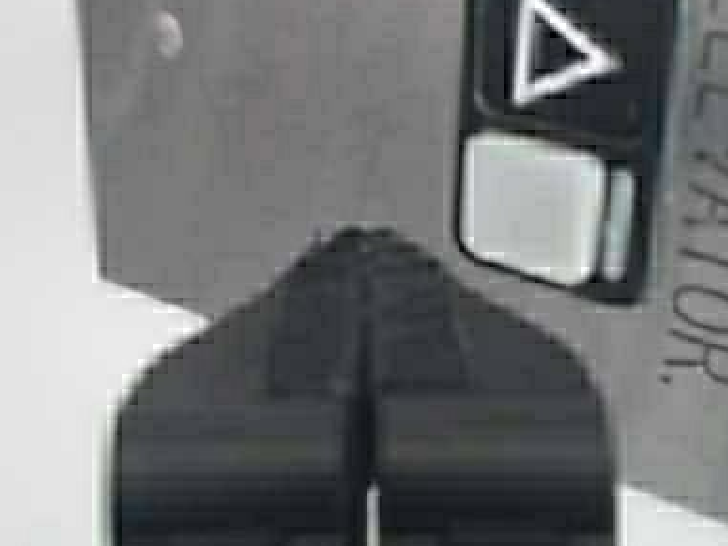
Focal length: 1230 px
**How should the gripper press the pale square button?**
Keep the jaws closed and push the tip gently and straight into the middle of the button, then back away.

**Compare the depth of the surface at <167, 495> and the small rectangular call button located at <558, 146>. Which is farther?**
small rectangular call button located at <558, 146>

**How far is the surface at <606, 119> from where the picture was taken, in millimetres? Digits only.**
195

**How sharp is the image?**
The image is blurry and low in resolution, with soft edges and visible compression marks.

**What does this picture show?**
A closed black gripper is in front of a grey metal panel that has a pale square button, a white triangle outline on black and some printed lettering.

